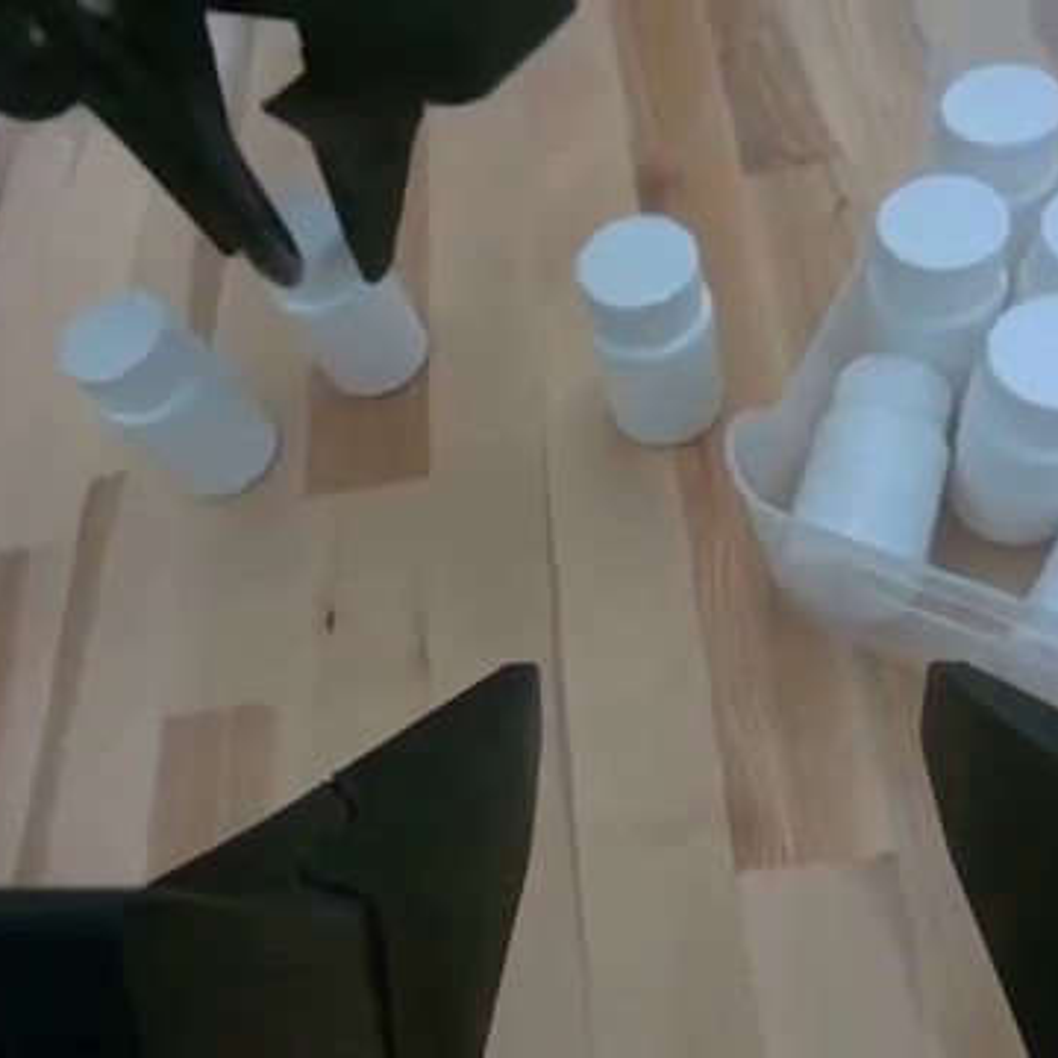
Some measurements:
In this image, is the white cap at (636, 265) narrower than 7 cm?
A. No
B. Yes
B. Yes

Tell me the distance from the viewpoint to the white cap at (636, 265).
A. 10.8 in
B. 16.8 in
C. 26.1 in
A. 10.8 in

